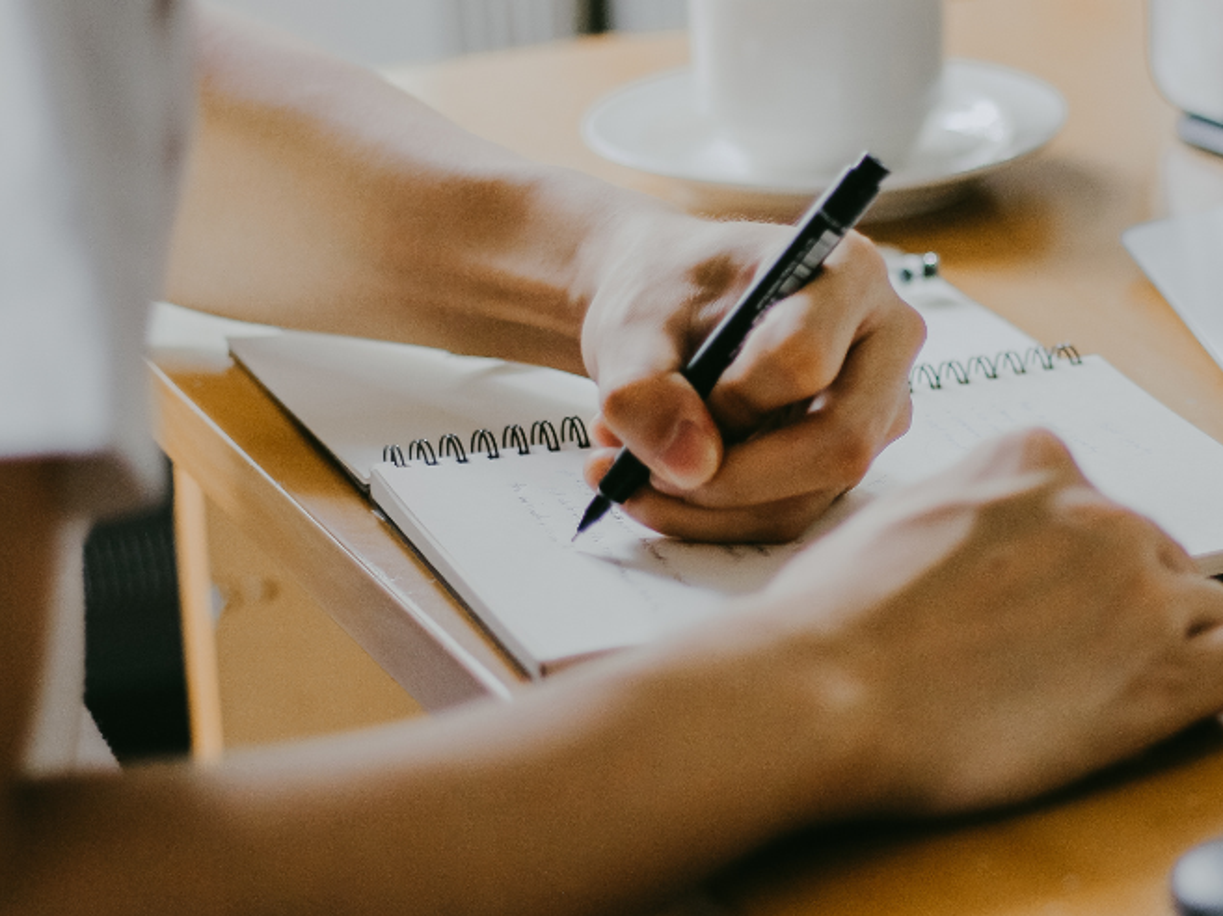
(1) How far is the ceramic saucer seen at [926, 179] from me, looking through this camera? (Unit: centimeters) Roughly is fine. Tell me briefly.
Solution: Maybe 79 centimeters.
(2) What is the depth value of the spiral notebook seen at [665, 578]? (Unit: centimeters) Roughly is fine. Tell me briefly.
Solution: Close to 58 centimeters.
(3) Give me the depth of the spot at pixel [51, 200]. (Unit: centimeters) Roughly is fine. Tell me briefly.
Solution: Depth: 49 centimeters.
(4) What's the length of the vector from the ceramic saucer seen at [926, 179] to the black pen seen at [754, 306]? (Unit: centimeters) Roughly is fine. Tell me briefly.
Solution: Close to 21 centimeters.
